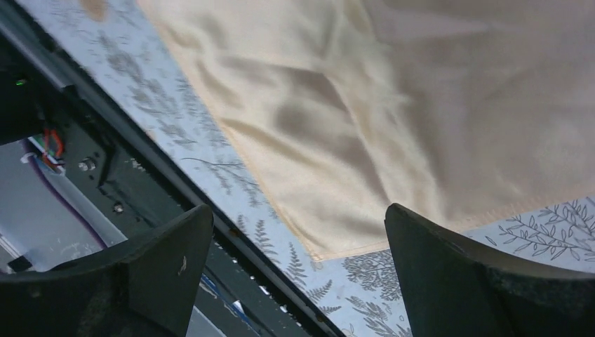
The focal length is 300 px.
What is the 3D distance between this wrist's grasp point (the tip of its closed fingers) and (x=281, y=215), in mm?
82

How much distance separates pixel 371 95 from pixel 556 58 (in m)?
0.077

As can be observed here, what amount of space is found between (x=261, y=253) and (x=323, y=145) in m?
0.130

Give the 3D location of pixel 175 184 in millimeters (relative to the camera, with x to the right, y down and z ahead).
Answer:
(-115, 11, 277)

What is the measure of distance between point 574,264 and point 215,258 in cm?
26.6

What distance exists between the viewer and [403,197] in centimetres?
17.9

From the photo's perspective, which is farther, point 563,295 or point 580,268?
point 580,268

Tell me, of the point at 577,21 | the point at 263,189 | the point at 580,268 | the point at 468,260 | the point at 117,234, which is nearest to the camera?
the point at 468,260

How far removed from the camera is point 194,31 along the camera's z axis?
0.624ft

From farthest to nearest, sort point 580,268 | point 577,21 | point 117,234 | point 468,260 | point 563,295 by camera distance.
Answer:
point 117,234 > point 580,268 > point 577,21 > point 468,260 > point 563,295

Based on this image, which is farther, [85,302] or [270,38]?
[270,38]

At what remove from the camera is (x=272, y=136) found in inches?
7.88

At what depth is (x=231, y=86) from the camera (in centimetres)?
19.7

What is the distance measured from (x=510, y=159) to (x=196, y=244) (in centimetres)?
15.0

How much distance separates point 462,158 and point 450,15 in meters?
0.068

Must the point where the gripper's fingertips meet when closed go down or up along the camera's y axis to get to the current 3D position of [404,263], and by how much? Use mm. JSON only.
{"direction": "down", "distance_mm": 19}

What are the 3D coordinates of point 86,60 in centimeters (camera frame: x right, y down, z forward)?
(-17.6, -9.2, 24.8)

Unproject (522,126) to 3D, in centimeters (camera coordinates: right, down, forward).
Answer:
(10.1, -2.1, 13.7)

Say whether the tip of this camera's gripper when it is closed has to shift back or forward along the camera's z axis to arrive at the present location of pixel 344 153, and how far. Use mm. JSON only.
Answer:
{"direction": "forward", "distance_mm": 33}

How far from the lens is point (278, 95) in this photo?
18.4cm

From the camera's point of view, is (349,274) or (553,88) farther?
(349,274)

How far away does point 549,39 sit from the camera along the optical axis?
12.0cm

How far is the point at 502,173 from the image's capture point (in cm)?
14.9

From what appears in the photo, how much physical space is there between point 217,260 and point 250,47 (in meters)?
0.205

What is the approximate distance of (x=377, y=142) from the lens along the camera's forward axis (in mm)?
171

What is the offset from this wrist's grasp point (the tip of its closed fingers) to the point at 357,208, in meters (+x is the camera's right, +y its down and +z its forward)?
(0.038, 0.005, 0.047)

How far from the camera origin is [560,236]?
0.494 ft
